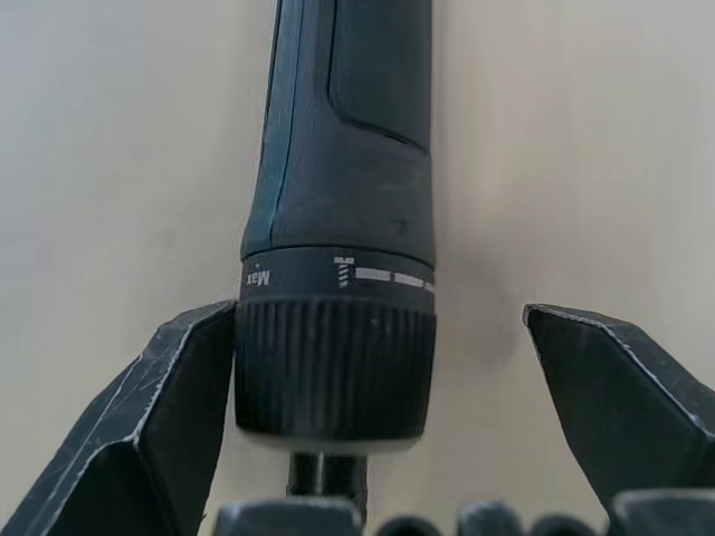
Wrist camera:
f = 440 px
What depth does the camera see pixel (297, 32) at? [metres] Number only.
0.091

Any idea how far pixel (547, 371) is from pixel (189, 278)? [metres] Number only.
0.081

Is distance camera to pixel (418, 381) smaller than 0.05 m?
No

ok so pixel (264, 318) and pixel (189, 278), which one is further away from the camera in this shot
pixel (189, 278)

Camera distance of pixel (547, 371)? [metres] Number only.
0.089

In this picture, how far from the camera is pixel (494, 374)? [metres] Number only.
0.095

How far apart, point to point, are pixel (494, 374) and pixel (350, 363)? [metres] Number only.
0.037

